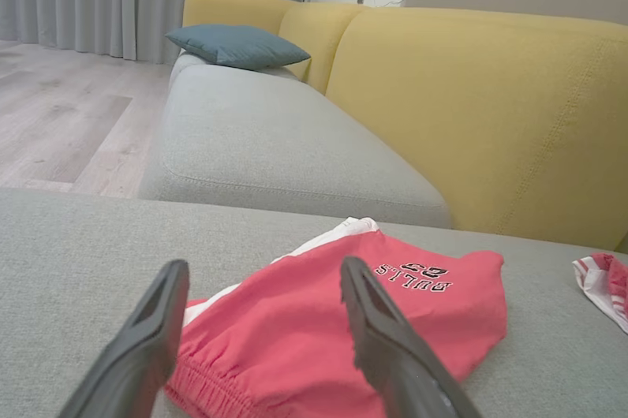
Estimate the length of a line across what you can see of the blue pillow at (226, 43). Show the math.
Real size: about 65.0 cm
Opposite edges: (167, 34), (308, 57)
Apparent size = sqrt((308 - 167)^2 + (57 - 34)^2) = 143 px
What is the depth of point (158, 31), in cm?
329.2
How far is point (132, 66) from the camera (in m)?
3.07
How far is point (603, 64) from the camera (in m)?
0.55
